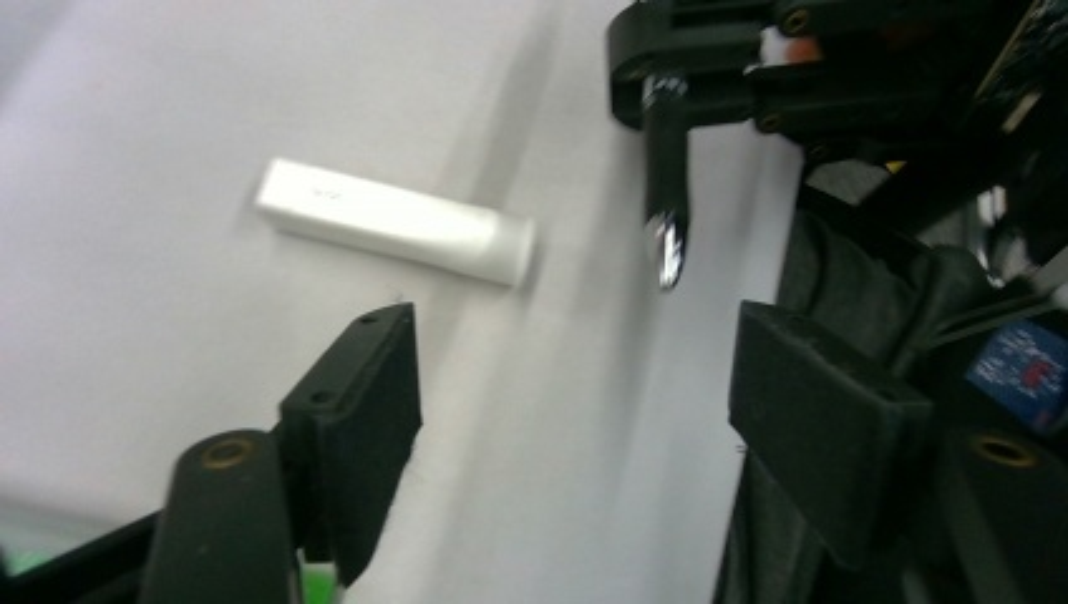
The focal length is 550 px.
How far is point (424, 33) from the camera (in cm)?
22.4
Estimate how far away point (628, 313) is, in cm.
20.9
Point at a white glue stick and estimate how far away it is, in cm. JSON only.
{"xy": [338, 207], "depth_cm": 17.5}
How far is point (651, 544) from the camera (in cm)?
18.8
